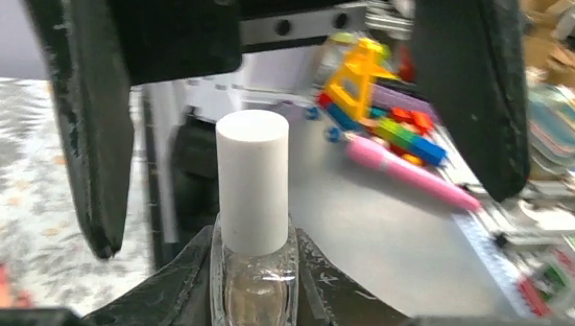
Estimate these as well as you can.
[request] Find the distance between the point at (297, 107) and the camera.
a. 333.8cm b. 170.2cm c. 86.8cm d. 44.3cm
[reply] c
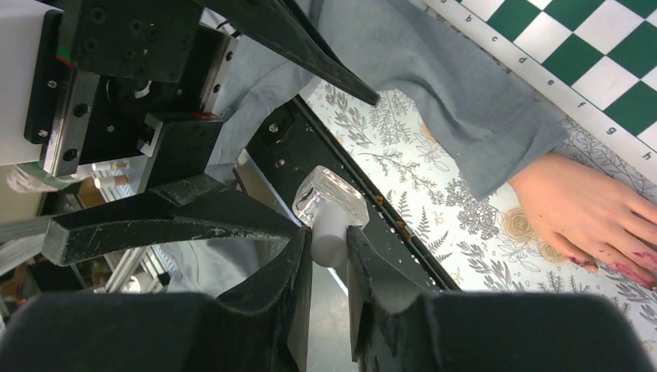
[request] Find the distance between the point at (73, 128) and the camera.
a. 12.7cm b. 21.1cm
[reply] a
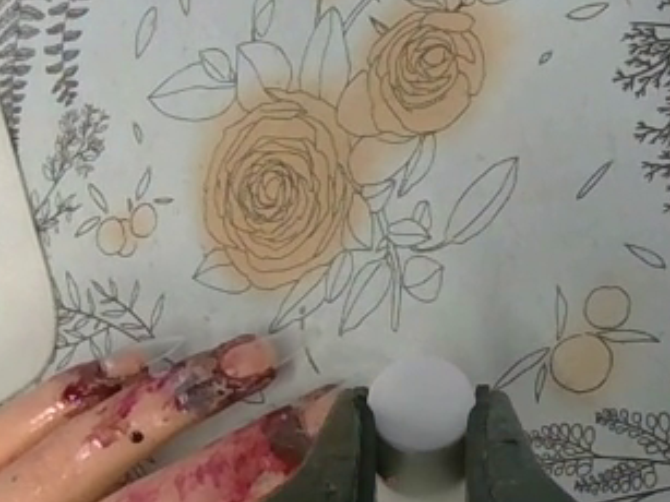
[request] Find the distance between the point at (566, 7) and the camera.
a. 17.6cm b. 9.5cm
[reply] a
